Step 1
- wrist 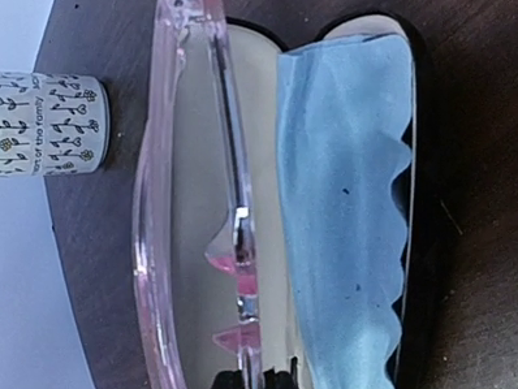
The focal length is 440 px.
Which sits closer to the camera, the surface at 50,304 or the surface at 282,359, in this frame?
surface at 282,359
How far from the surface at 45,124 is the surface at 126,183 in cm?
8.0
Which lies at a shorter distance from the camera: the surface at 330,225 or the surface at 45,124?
surface at 330,225
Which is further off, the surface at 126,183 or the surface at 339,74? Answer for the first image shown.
surface at 126,183
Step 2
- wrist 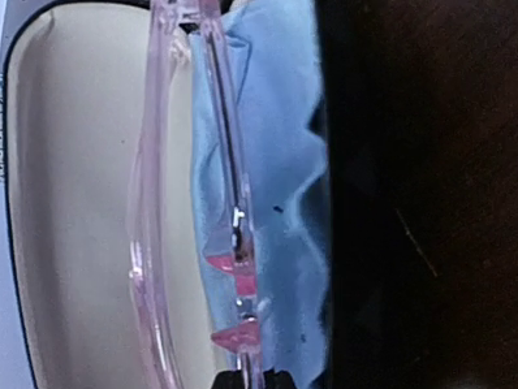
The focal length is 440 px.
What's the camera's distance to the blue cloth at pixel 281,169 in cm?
9.3
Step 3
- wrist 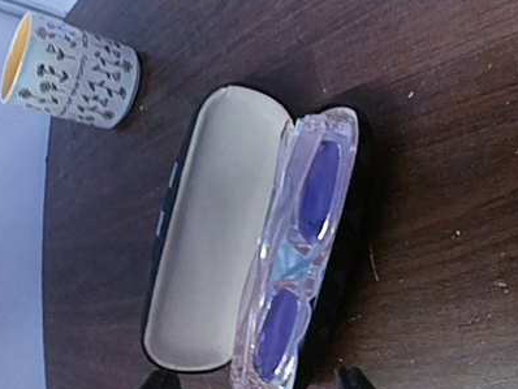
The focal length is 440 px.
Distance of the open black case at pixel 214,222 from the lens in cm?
21.8
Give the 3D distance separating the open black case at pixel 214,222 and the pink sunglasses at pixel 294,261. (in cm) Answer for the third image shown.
4.4
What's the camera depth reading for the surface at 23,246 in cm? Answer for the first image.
56.9
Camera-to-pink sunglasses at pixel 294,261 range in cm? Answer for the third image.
21.3
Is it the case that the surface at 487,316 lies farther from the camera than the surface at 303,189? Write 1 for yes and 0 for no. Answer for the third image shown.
0
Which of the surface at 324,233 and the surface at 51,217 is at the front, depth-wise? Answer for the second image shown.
surface at 324,233
